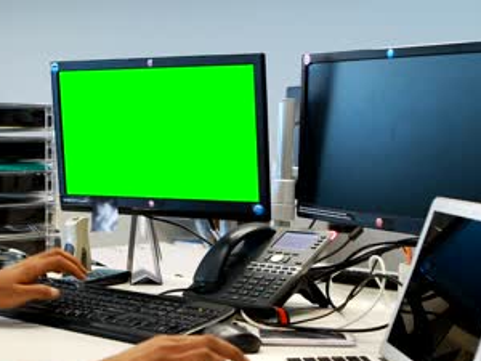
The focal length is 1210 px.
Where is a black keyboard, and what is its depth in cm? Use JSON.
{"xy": [117, 313], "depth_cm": 213.1}
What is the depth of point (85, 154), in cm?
255.3
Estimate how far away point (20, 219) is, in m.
2.792
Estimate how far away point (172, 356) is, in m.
1.787
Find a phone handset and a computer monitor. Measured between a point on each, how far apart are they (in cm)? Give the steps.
Phone handset: at (223, 255), depth ≈ 233.6 cm
Computer monitor: at (164, 135), depth ≈ 243.4 cm
Offset across the image ≈ 26.5 cm
Depth offset = 243.4 - 233.6 = 9.8 cm
Straight-line distance = sqrt(offset across the image^2 + depth offset^2) = sqrt(26.5^2 + 9.8^2) = 28.3 cm
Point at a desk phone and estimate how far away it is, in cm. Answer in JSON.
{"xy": [258, 267], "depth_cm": 231.7}
